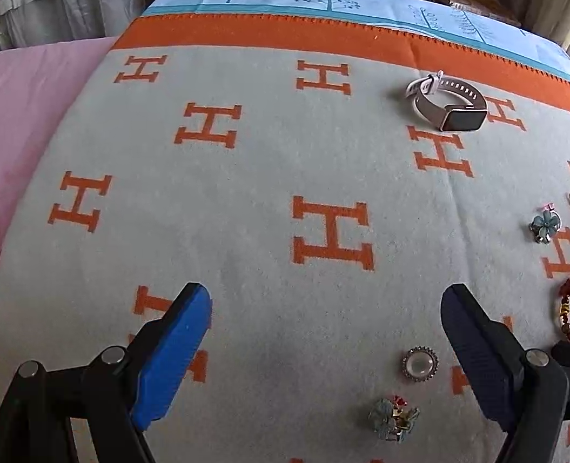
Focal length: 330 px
From this vantage point, how far off is the surface at (343, 142) in metres? 0.225 m
Which is nearest the camera out of the surface at (179, 142) and the surface at (351, 391)? the surface at (351, 391)
How far away from the viewer does the surface at (138, 446) sit in metres? 0.052 m
Can you tell how far the surface at (197, 260) is from the camera in metres? 0.183 m
